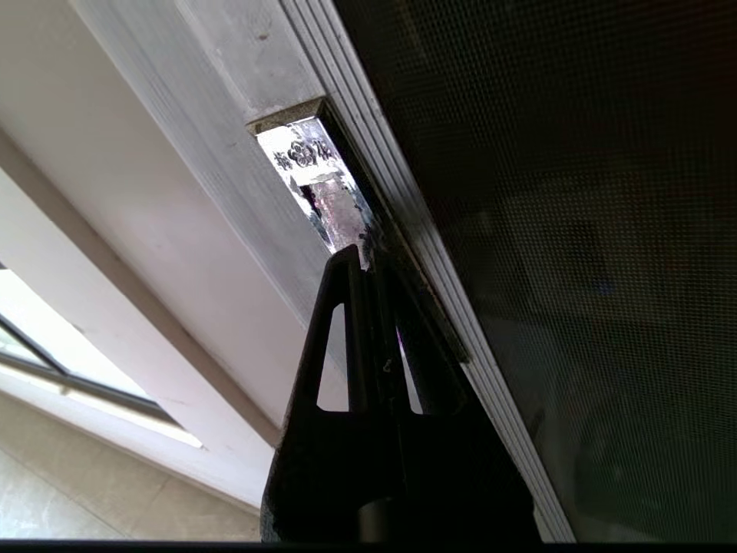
Seen from the camera, the spot at pixel [130, 524] lies further off than the spot at pixel [237, 488] by about thirty-seven centimetres.
Seen from the camera, the spot at pixel [16, 363] lies further off than the spot at pixel [263, 428] by about one hundred thirty-one centimetres.
Seen from the camera, the spot at pixel [93, 245] lies further off than the spot at pixel [24, 134] by about thirteen centimetres.
Seen from the camera, the spot at pixel [163, 223] lies at a depth of fifty-eight centimetres.
Between the spot at pixel [237, 488] and the spot at pixel [130, 524], the distance is seventy-three centimetres.
